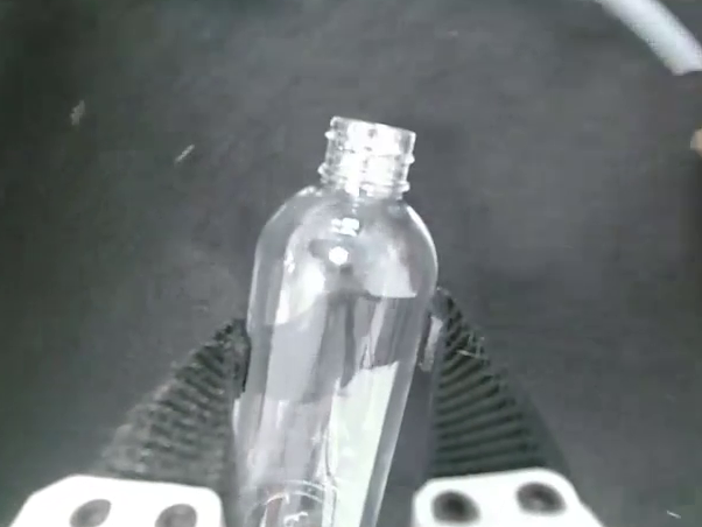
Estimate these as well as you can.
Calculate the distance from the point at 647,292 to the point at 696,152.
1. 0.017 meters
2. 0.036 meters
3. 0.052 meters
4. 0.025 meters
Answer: 2
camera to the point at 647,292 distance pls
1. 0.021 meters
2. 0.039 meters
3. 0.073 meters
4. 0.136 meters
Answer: 4
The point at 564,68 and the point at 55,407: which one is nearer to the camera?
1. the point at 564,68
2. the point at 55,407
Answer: 1
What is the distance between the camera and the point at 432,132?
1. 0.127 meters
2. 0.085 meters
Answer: 1
